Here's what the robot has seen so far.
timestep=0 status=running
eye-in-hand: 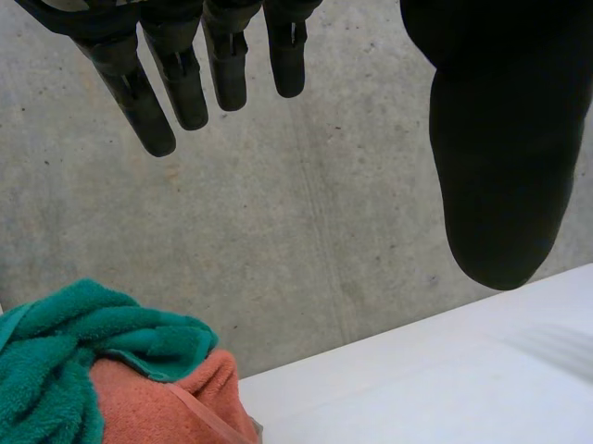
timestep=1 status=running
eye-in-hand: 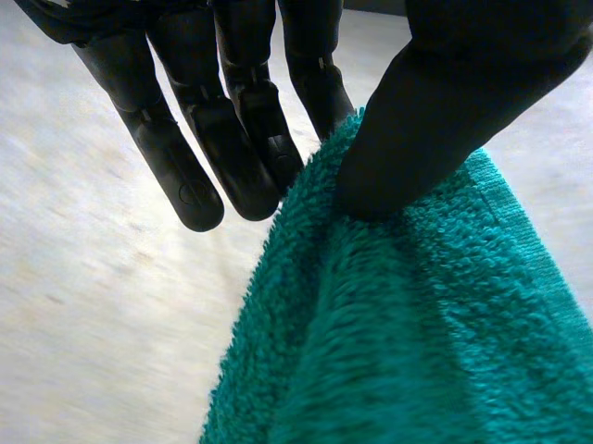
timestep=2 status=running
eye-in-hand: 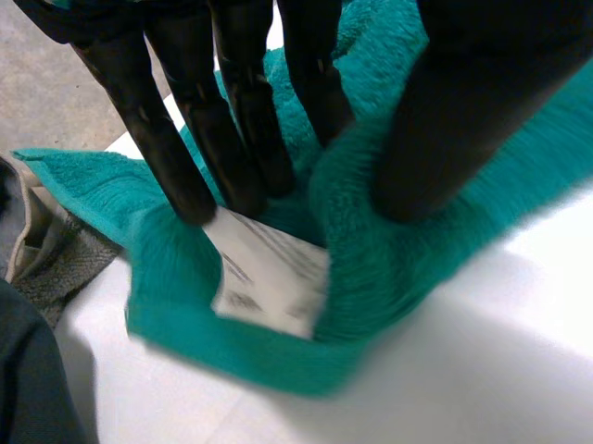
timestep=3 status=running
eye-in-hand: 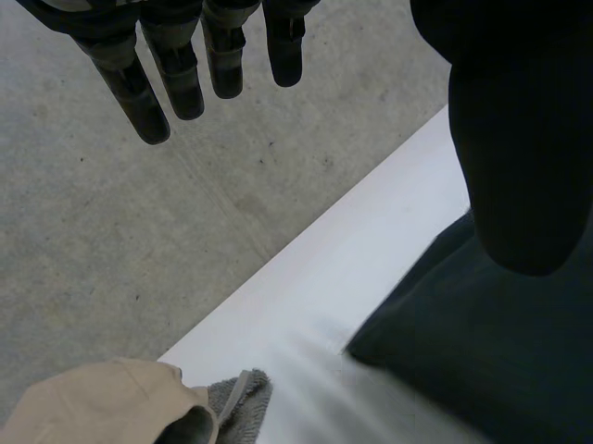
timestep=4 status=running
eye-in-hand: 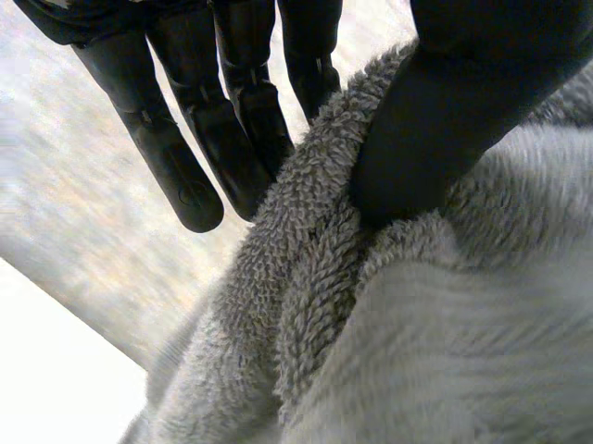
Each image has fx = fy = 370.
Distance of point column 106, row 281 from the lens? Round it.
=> 43 centimeters
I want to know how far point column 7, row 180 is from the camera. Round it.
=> 39 centimeters
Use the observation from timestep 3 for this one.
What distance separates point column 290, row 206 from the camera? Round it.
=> 69 centimeters
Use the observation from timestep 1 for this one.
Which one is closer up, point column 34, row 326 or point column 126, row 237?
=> point column 34, row 326
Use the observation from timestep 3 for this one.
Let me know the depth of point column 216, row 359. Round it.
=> 45 centimeters
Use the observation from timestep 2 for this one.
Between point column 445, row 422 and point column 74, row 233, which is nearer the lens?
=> point column 445, row 422
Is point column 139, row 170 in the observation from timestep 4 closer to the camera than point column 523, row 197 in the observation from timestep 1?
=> yes
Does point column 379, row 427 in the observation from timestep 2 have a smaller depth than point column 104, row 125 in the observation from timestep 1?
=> yes
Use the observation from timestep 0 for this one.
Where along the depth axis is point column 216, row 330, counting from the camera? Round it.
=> 68 centimeters
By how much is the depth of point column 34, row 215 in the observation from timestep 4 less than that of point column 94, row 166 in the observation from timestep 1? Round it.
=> 30 centimeters
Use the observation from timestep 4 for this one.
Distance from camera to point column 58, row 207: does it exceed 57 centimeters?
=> no
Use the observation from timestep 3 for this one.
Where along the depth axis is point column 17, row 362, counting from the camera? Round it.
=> 52 centimeters
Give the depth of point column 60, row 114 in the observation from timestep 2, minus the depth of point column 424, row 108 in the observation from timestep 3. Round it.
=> -31 centimeters
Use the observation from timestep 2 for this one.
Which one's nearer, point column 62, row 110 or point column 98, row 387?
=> point column 98, row 387
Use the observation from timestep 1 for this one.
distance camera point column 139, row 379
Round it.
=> 52 centimeters
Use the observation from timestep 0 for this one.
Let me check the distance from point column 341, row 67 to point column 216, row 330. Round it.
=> 56 centimeters
